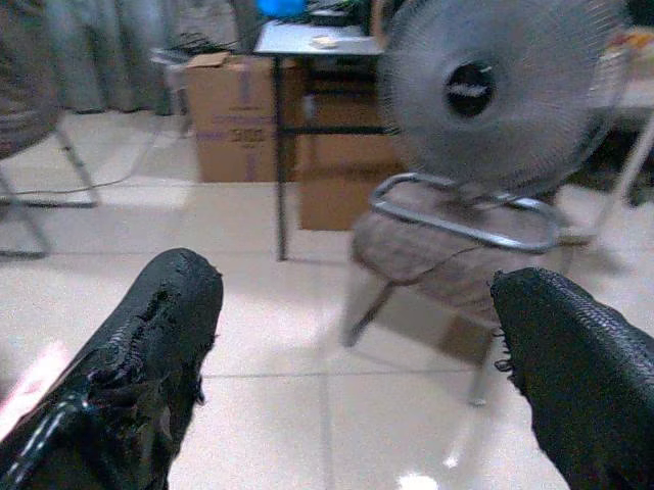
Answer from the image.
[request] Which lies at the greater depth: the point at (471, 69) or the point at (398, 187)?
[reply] point at (398, 187)
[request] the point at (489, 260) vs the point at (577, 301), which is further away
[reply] point at (489, 260)
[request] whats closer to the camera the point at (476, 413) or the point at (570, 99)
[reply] point at (570, 99)
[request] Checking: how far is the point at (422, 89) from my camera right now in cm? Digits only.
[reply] 82.5
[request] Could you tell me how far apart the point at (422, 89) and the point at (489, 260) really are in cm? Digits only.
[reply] 36.7
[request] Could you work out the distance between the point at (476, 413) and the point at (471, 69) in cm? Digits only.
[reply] 77.2
